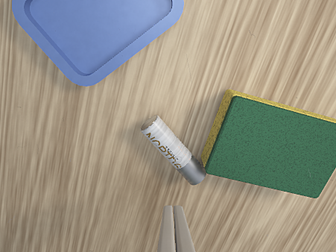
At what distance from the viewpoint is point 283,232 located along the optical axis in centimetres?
25.6

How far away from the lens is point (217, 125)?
7.51 inches

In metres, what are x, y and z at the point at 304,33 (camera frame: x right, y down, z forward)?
(0.102, -0.069, 0.177)

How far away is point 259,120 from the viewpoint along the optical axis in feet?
0.581

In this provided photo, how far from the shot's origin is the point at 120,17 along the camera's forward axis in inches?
6.43

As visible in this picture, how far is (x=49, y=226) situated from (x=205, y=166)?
0.160 m

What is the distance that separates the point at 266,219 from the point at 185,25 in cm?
20.0

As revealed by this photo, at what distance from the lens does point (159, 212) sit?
23.8 centimetres

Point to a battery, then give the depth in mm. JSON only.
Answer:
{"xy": [174, 150], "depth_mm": 191}

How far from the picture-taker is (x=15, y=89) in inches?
7.23

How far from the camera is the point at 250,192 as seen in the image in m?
0.234

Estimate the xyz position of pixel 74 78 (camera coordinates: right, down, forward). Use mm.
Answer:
(-67, -35, 171)

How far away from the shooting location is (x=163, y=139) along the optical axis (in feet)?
0.613

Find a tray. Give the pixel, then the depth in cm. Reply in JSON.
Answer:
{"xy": [98, 1], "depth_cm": 15.9}

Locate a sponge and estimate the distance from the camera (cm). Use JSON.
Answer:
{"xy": [274, 144], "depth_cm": 18.6}
